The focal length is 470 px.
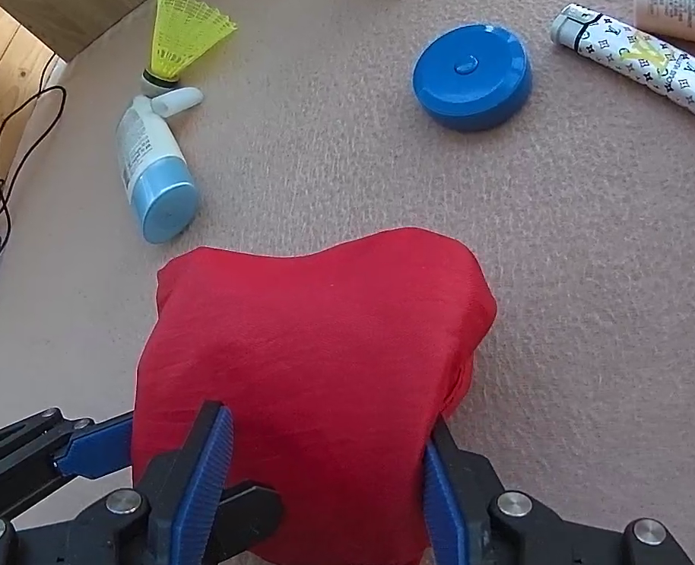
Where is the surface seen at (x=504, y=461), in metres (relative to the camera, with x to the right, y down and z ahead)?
(0.051, 0.057, 0.137)

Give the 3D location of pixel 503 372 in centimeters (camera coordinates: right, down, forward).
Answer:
(5.1, 2.9, 14.7)

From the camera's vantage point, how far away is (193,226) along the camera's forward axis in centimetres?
25.0

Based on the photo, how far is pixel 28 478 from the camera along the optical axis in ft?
0.418

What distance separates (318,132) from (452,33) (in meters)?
0.080

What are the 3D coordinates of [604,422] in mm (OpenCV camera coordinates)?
(80, 42, 125)

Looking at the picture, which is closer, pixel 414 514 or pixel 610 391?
pixel 414 514

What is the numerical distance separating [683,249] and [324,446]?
0.127 m

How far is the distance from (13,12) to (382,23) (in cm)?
56.8

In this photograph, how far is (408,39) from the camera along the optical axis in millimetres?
208

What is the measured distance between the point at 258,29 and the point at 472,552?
0.313m

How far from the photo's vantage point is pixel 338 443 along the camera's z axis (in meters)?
0.104

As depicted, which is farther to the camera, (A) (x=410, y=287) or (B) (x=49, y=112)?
(B) (x=49, y=112)

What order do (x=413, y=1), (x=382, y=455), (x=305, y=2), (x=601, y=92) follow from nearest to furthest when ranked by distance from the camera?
(x=382, y=455), (x=601, y=92), (x=413, y=1), (x=305, y=2)

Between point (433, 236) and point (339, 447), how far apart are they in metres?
0.060

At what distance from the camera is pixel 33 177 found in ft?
1.485

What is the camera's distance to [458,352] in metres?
0.110

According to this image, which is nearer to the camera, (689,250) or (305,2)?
(689,250)

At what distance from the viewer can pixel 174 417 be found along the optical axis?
12.4 cm

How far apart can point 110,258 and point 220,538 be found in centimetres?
24.4

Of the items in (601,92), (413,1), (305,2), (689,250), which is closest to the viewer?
(689,250)

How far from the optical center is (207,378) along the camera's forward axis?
0.122 m

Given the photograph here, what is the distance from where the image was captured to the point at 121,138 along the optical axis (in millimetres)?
282
